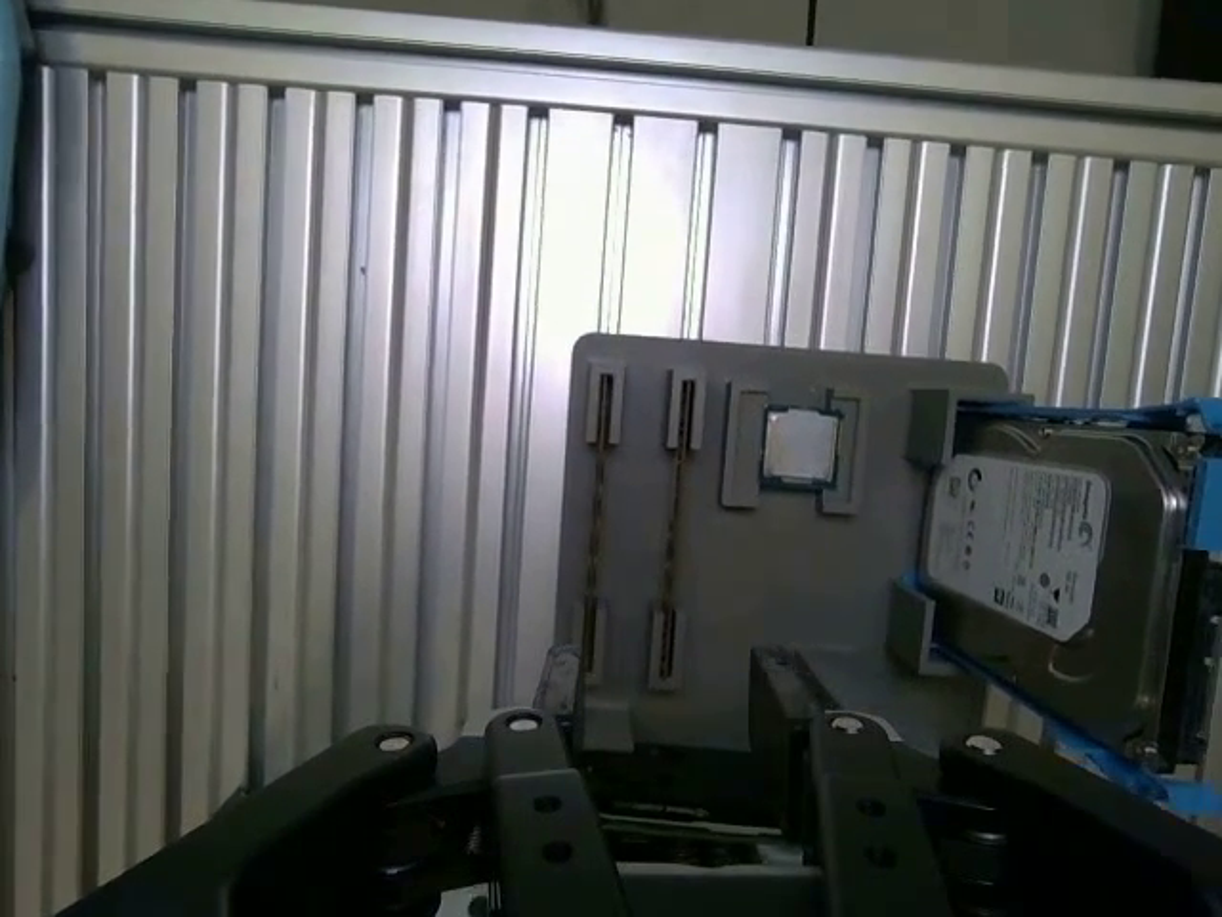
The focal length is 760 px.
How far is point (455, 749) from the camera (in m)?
0.119
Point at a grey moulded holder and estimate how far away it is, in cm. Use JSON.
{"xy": [764, 595], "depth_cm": 35.7}
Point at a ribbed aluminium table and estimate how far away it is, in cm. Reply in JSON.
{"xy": [289, 383], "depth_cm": 34.9}
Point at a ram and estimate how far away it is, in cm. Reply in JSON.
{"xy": [596, 533], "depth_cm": 34.9}
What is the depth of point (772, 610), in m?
0.357
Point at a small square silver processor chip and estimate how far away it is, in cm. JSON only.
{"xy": [800, 446], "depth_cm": 34.0}
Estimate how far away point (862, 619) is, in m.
0.360
